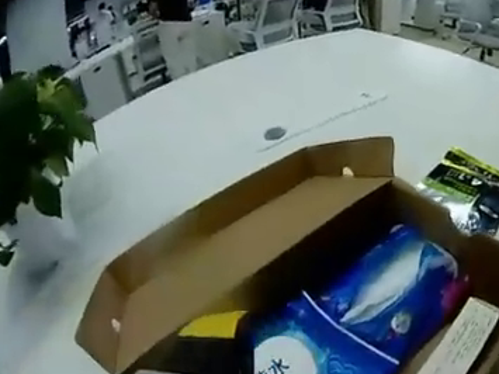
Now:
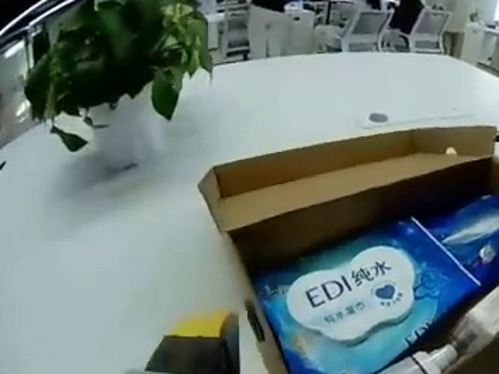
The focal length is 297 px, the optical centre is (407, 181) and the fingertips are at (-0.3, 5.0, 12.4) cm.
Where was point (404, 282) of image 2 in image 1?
out of view
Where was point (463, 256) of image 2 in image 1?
[369, 334]
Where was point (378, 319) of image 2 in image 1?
out of view
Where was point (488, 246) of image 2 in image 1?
[400, 313]
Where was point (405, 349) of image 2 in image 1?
out of view
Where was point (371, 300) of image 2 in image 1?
out of view
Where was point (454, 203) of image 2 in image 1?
[358, 247]
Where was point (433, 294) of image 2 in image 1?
out of view
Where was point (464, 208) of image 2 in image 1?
[371, 252]
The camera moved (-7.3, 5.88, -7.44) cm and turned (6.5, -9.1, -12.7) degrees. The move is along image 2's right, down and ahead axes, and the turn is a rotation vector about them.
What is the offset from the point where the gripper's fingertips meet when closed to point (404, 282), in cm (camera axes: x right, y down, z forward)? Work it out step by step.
Match in image 1: out of view, so can't triangulate
Depth by eye: about 23.3 cm
Right of the camera: about -0.2 cm
Down from the camera: about 8.3 cm
From the fingertips = (right, down, depth) - fingertips = (-0.2, 8.3, 23.3) - (-0.3, 5.0, 12.4) = (0.1, 3.3, 10.9) cm
Between the fingers? no
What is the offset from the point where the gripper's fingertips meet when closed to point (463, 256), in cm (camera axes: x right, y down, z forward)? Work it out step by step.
Match in image 1: (369, 334)
Lens distortion: too large to triangulate
Depth by eye: about 25.8 cm
Right of the camera: about 5.0 cm
Down from the camera: about 6.8 cm
From the fingertips = (right, down, depth) - fingertips = (5.0, 6.8, 25.8) - (-0.3, 5.0, 12.4) = (5.3, 1.8, 13.4) cm
Between the fingers? no
